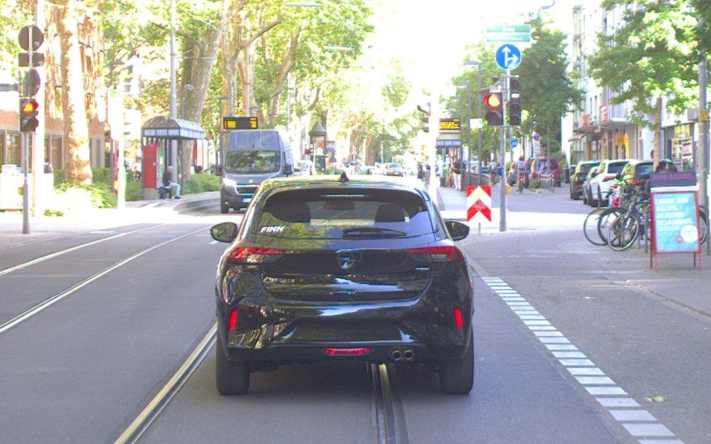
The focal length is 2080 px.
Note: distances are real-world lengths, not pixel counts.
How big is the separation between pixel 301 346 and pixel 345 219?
0.88 metres

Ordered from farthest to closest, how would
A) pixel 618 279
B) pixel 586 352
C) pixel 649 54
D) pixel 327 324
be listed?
1. pixel 649 54
2. pixel 618 279
3. pixel 586 352
4. pixel 327 324

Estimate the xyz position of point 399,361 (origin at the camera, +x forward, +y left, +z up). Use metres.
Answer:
(12.77, -0.27, -0.85)

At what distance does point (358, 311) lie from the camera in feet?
42.1

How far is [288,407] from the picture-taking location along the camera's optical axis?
513 inches

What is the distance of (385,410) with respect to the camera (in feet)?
42.7

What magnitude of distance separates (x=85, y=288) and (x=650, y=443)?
573 inches

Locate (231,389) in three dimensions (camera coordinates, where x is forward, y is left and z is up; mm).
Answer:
(13212, 785, -1050)

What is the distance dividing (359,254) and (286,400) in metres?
1.19

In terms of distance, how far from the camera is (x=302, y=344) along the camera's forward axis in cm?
1265

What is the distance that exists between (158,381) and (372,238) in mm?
2427

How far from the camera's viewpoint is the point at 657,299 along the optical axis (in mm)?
23794

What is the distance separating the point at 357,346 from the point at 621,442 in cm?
189

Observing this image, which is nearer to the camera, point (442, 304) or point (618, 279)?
point (442, 304)

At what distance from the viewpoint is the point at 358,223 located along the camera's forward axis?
13.2 m

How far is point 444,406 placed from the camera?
1315cm

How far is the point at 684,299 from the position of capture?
23.8m

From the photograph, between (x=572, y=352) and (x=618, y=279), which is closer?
(x=572, y=352)

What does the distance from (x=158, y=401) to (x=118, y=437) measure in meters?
1.67

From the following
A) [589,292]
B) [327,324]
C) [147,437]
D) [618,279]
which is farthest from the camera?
[618,279]

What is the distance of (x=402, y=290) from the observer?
1291 cm

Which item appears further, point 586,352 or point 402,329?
point 586,352

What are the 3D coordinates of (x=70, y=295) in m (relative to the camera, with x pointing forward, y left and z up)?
(24.26, 3.31, -0.84)
